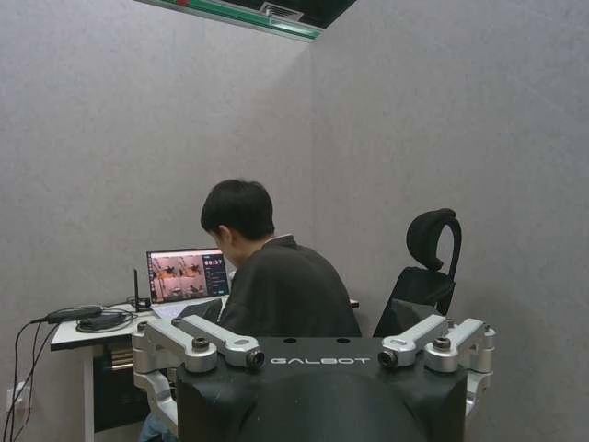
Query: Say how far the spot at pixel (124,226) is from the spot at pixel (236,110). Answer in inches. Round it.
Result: 33 inches
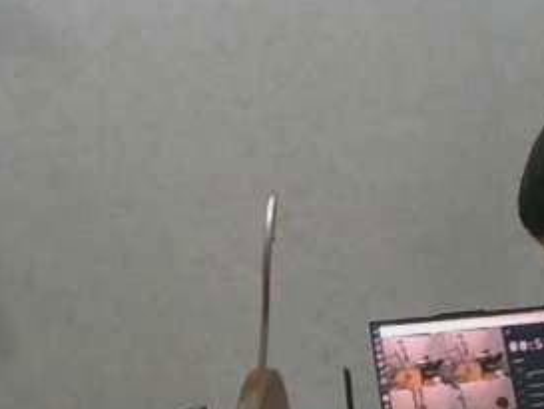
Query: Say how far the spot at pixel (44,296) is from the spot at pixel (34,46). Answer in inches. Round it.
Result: 20 inches
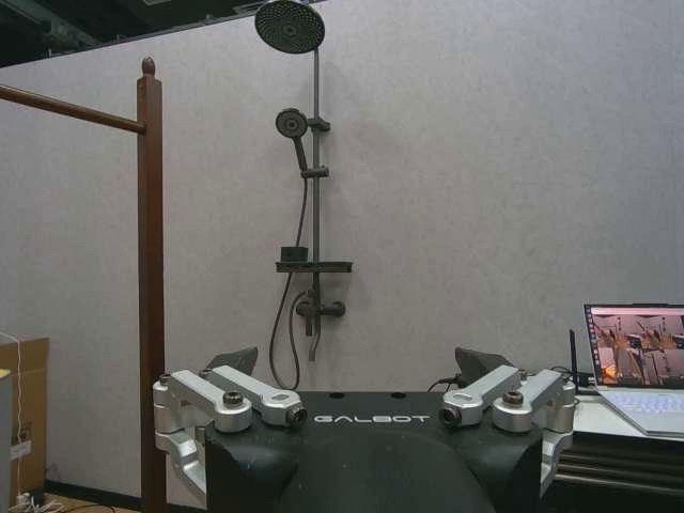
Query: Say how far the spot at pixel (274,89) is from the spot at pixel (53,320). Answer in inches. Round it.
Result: 63 inches
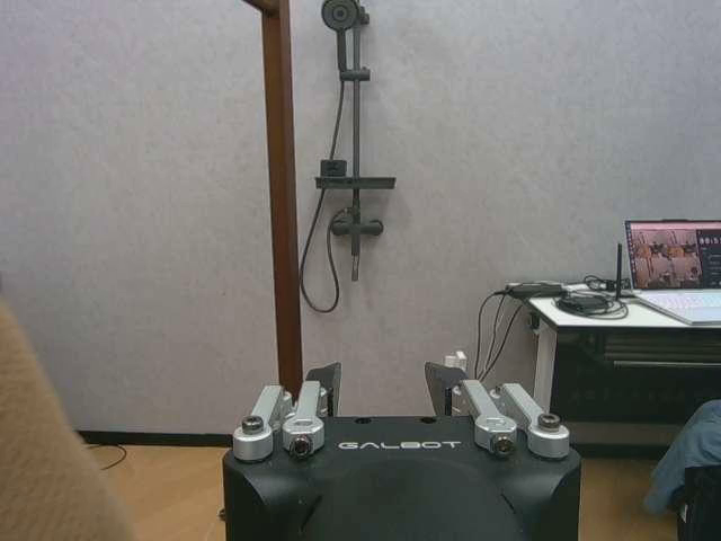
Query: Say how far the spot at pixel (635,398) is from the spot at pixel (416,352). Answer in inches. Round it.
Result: 32 inches
